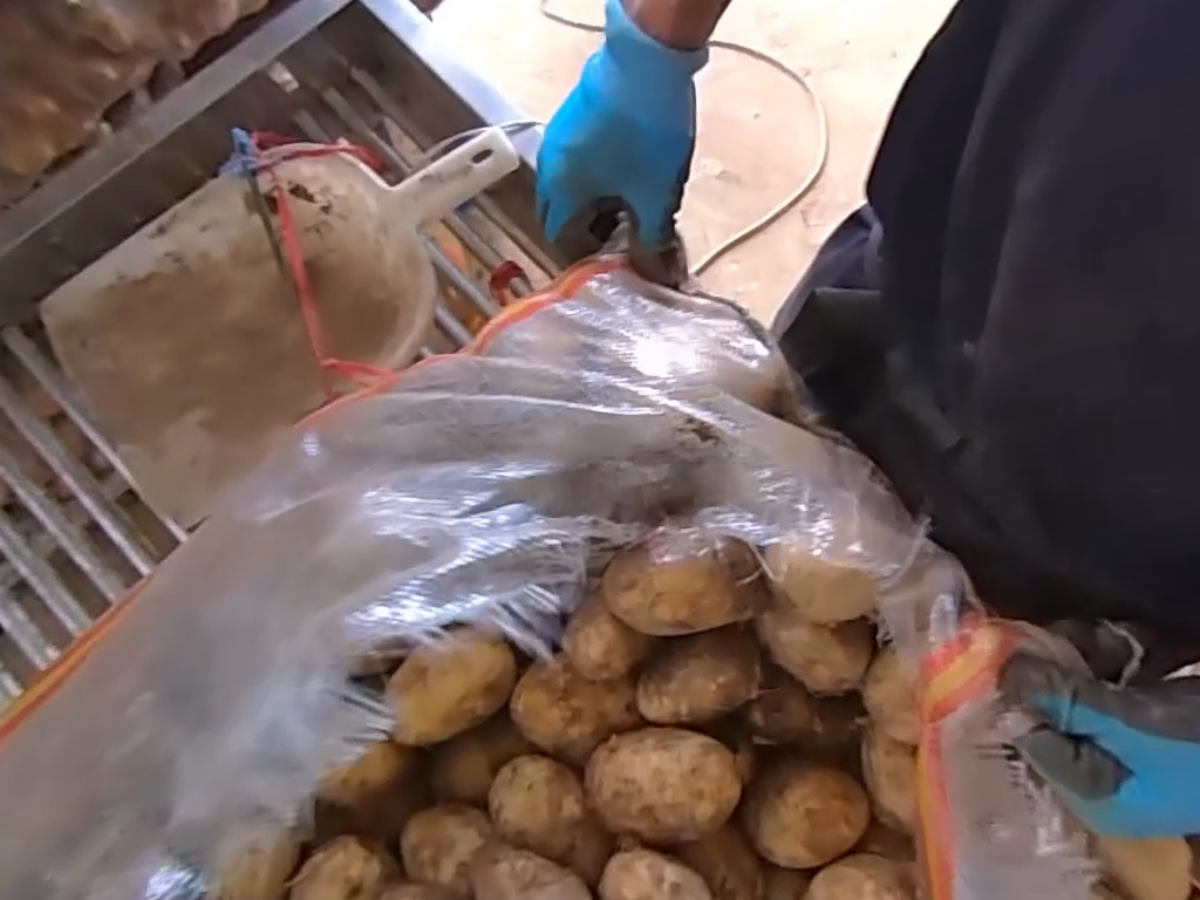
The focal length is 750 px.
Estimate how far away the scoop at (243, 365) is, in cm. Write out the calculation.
Endpoints: (97, 427), (506, 132)
Physical size ≈ 34.1 cm
Size in the image = √((506 - 97)² + (427 - 132)²) = 504 px
Depth = focal length · physical size / size in the image = 750 · 34.1 / 504 = 50.7 cm
